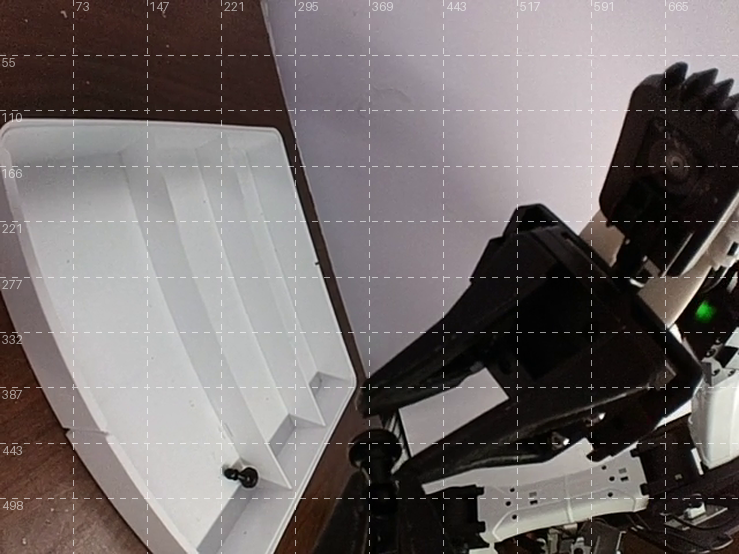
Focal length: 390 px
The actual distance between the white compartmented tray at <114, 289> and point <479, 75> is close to 48.8 centimeters.
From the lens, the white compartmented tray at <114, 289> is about 18.5 centimeters away.
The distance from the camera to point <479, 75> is 45.9 centimeters.
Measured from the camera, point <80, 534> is 12.4 centimeters away.
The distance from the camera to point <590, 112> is 43.9 centimeters.
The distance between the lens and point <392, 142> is 50.9 centimeters.
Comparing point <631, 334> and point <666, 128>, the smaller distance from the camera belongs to point <666, 128>.
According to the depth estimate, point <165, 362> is 21.3 centimeters from the camera.
